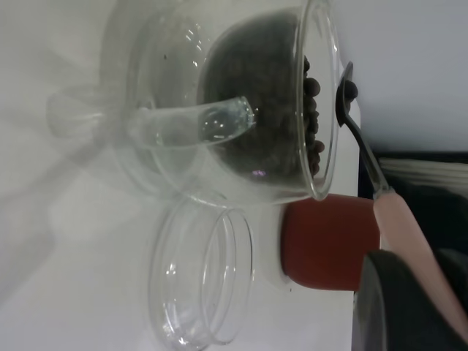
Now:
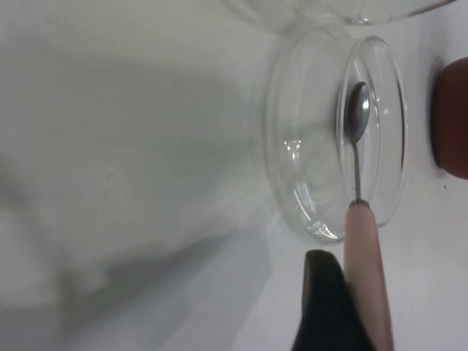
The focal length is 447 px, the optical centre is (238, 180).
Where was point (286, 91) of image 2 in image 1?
[168, 237]
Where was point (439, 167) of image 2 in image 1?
[285, 275]
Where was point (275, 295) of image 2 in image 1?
out of view
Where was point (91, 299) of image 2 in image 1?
out of view
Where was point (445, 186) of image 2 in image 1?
[291, 289]
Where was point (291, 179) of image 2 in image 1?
[165, 304]
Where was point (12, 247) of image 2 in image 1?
out of view
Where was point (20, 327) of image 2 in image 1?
out of view
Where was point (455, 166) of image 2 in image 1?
[296, 277]
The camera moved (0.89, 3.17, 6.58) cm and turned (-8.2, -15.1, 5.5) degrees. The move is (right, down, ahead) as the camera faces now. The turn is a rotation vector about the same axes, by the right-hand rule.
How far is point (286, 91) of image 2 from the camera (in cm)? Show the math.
Match in image 1: (168, 237)
Lens distortion: small
With the camera's turn undone = (168, 237) rotated by (8.2, 15.1, -5.5) degrees = (289, 173)
Shift in y = 173 - 91 = 82 px
Pixels from centre = 173 - 180 = -7 px
Depth = (focal length × move down - pixels from centre × move ahead) / shift = (447 × 3.17 - (-7) × 6.58) / 82 = (1416.99 - (-46.06)) / 82 = 1463.05 / 82 = 17.8 cm
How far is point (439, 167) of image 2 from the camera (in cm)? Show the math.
Match in image 1: (285, 275)
Lens distortion: small
With the camera's turn undone = (285, 275) rotated by (8.2, 15.1, -5.5) degrees = (415, 203)
Shift in y = 203 - 167 = 36 px
Pixels from centre = 203 - 180 = 23 px
Depth = (focal length × move down - pixels from centre × move ahead) / shift = (447 × 3.17 - 23 × 6.58) / 36 = (1416.99 - 151.34) / 36 = 1265.65 / 36 = 35.2 cm
